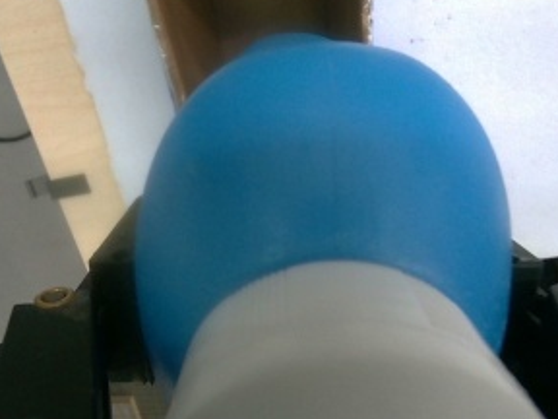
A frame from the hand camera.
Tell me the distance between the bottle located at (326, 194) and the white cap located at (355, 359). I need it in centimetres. Best guess: 3.0 centimetres.
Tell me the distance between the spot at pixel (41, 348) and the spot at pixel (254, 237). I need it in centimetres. Best guess: 4.1 centimetres.
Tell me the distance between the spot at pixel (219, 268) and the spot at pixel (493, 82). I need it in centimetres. Best guess: 35.8 centimetres.
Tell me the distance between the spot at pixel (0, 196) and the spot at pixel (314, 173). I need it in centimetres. Best guess: 137.4 centimetres.
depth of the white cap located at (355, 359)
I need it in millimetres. It's roughly 54 millimetres from the lens.
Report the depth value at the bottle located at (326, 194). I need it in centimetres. Maybe 7.5 centimetres.
